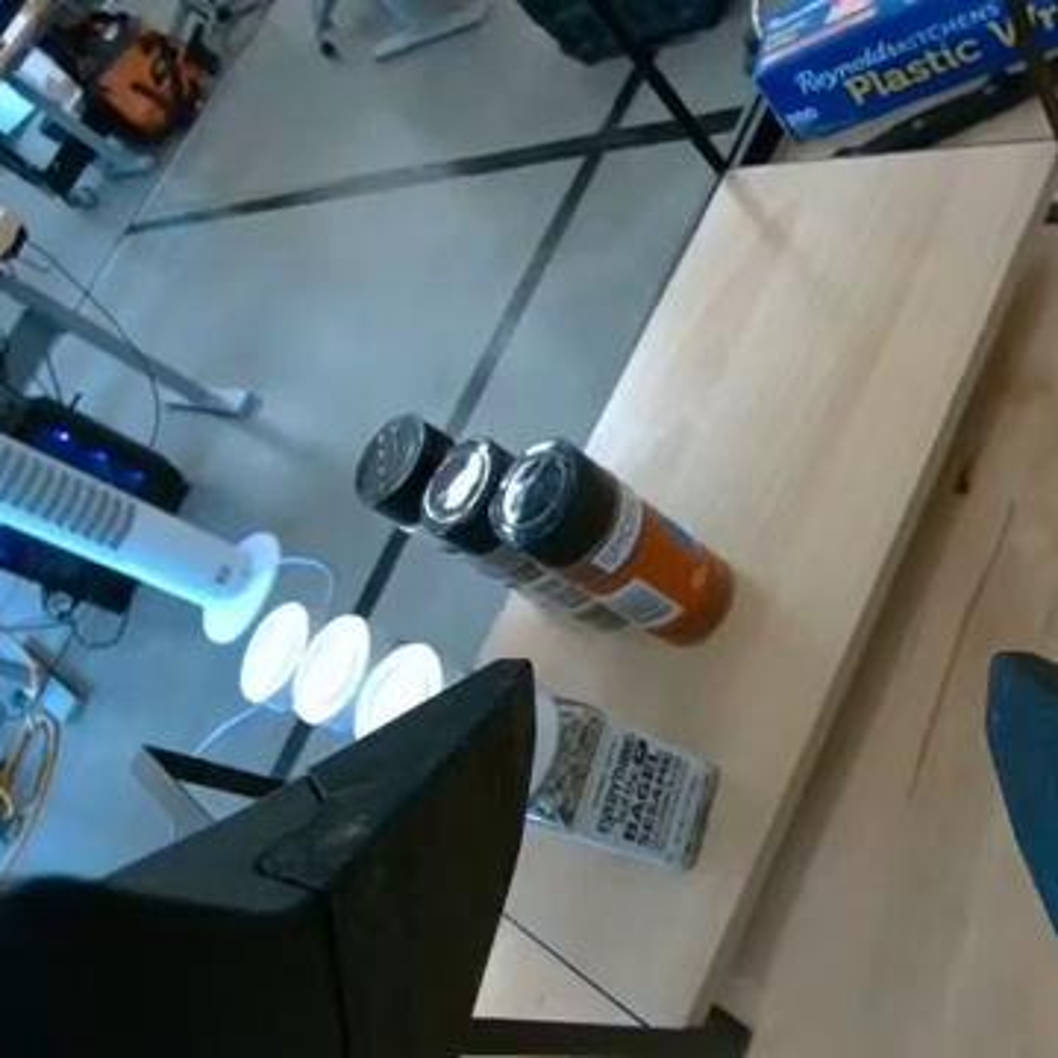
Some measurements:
Consider the black lid at column 407, row 451. Is the dark-lidded jar at column 571, row 515 to its right or its left in the image?
[A] left
[B] right
B
What is the camera-frame offset (left/right, up/down, forward/back) of the black-lidded jar at column 465, row 480 relative to the black lid at column 407, row 451?
[A] 2.9 cm left, 1.4 cm down, 2.3 cm back
[B] 2.9 cm right, 1.4 cm down, 2.3 cm back
B
Is the dark-lidded jar at column 571, row 515 over 1.7 cm wide?
[A] Yes
[B] No
A
